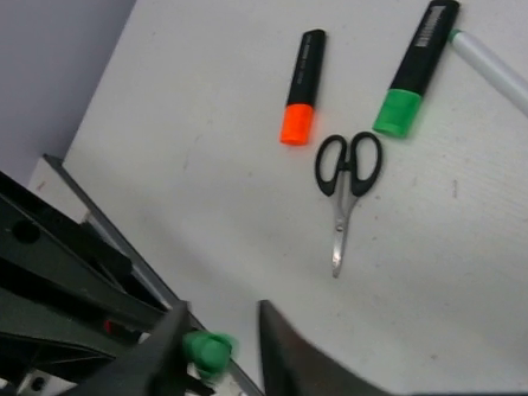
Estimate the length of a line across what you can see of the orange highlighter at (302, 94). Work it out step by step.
Real span ≈ 10.5 cm
Opposite edges: (293, 145), (314, 30)
Span in pixels = sqrt((314 - 293)^2 + (145 - 30)^2) = 117 px
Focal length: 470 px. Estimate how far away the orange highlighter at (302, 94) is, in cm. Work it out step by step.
Depth = focal length * real span / span in pixels = 470 * 10.5 / 117 = 42.2 cm
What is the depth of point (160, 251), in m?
0.517
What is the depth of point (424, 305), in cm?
31.9
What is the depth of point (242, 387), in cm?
40.4
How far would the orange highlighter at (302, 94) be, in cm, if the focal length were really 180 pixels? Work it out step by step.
Depth = focal length * real span / span in pixels = 180 * 10.5 / 117 = 16.2 cm
